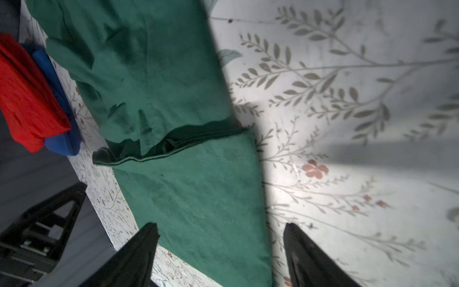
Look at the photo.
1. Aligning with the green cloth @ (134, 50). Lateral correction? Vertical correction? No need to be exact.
Left 8 cm and up 9 cm
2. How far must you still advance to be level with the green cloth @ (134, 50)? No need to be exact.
About 10 cm
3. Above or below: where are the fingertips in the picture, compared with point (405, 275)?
Above
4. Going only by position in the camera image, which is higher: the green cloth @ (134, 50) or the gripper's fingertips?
The green cloth @ (134, 50)
